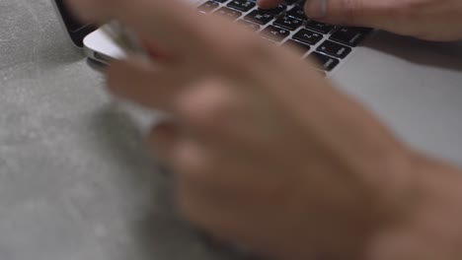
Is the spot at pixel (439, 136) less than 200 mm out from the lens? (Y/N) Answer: N
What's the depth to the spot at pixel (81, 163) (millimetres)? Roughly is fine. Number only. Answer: 263
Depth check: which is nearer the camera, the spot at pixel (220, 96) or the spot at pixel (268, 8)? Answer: spot at pixel (220, 96)
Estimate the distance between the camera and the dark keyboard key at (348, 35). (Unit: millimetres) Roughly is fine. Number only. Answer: 345
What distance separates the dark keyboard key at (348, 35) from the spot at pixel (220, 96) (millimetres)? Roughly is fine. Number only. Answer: 160
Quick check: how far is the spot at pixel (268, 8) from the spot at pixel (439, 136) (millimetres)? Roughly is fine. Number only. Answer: 117
